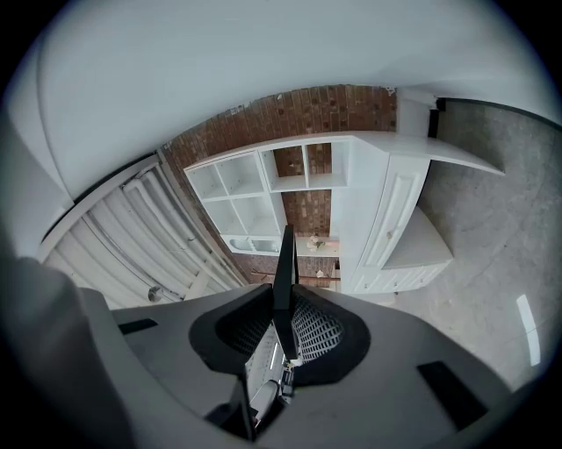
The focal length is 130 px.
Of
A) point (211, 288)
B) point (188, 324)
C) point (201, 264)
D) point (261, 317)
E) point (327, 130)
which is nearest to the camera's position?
point (188, 324)

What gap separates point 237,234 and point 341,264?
0.936m

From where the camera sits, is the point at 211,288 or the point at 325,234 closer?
the point at 325,234

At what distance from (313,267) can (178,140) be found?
219.4 centimetres

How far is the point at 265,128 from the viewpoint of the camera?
2.735ft

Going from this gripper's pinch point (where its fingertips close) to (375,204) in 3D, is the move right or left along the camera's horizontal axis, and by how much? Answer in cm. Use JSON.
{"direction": "right", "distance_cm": 31.5}

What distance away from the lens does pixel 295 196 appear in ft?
3.756

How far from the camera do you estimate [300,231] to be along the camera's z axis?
1400 mm

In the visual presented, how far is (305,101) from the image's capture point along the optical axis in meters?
0.673

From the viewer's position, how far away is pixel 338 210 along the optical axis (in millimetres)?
1095

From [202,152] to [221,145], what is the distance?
9.04 inches

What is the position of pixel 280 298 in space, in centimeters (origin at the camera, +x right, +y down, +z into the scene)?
(-0.2, 5.9, 9.4)

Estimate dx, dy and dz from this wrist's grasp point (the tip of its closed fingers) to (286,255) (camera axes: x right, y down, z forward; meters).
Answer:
(0.010, -0.018, 0.028)

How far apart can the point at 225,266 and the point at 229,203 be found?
1.337m

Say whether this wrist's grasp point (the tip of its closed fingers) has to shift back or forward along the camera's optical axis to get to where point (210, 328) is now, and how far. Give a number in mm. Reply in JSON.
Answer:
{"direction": "back", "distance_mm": 63}

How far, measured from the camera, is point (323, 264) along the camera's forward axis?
172.9 centimetres

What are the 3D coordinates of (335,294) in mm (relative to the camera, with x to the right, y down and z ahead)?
(34, 48, 79)

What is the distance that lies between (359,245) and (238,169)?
0.983 meters

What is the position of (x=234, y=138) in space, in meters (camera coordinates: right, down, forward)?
(-0.388, -0.647, 0.915)

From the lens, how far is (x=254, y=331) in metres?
0.075

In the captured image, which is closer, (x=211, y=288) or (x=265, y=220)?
(x=265, y=220)

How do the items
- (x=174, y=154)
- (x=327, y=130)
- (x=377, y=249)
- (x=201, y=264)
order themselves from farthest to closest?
(x=201, y=264), (x=174, y=154), (x=327, y=130), (x=377, y=249)

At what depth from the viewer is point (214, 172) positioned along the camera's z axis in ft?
3.374

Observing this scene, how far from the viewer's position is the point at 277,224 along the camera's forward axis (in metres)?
1.017

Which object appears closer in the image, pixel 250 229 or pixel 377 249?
pixel 377 249

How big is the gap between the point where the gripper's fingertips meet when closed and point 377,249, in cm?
57.8

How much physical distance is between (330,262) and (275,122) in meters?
1.666
